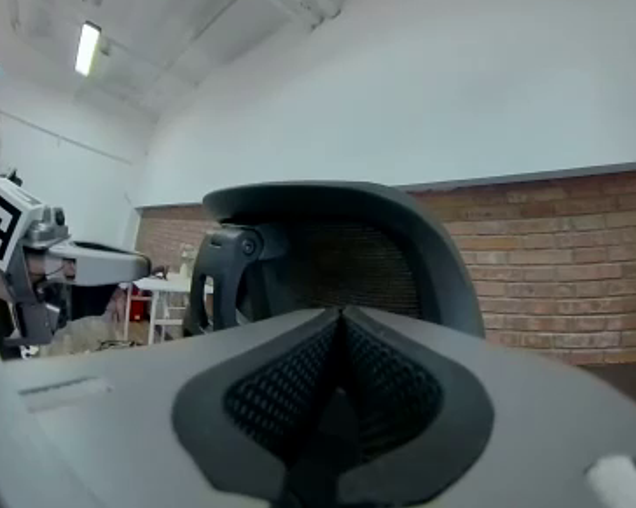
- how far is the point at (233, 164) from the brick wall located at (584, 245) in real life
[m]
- 2.17 meters
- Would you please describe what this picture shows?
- A dark gripper is in the foreground over a pale grey surface, with a dark mesh-backed chair behind it, part of a robotic-looking device on the left, and a room with white upper walls and brickwork below.
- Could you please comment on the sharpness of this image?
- The image is somewhat soft, with little fine detail in the background.
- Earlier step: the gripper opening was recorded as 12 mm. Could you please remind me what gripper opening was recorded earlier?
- 12 mm
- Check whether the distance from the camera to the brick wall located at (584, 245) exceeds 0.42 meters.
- yes
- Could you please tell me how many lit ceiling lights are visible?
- There is one lit ceiling light visible.
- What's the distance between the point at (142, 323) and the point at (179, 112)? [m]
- 2.83 meters
